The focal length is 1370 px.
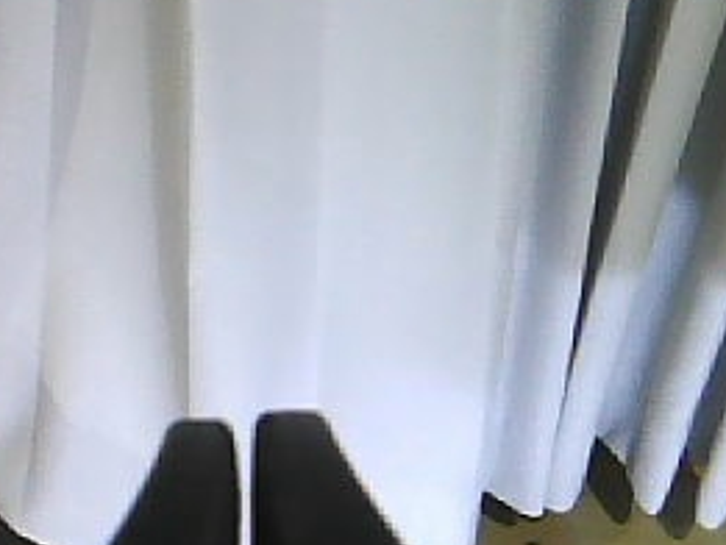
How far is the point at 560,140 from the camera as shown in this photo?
107.9 centimetres

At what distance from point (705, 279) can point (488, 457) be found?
9.94 inches

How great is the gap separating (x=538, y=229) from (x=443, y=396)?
6.82 inches

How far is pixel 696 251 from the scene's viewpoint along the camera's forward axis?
1.20 metres

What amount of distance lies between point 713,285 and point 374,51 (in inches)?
17.07

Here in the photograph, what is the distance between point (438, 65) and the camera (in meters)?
0.91

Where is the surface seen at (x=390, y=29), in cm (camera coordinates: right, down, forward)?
(1.9, -16.0, 90.1)

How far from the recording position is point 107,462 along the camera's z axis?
100.9 centimetres

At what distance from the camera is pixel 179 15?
83.7 centimetres

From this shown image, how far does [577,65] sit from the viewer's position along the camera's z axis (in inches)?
41.02

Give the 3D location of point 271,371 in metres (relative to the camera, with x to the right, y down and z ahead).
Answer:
(-0.067, 0.072, 1.004)

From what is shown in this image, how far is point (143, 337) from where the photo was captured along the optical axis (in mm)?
977

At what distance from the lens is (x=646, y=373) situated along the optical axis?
4.281 feet

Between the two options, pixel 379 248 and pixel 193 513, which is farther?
pixel 379 248

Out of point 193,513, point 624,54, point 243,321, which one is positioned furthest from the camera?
point 624,54

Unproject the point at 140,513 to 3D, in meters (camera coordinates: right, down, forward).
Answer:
(-0.016, 0.017, 0.097)

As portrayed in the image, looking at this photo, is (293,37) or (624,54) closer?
(293,37)

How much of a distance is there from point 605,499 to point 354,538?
1360mm

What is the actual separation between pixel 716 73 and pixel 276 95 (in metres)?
0.41

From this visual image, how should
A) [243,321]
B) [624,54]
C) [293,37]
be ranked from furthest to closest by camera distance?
1. [624,54]
2. [243,321]
3. [293,37]

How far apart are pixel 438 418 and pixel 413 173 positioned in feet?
0.67

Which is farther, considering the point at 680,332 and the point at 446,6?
the point at 680,332

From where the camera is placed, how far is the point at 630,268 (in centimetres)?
116.8
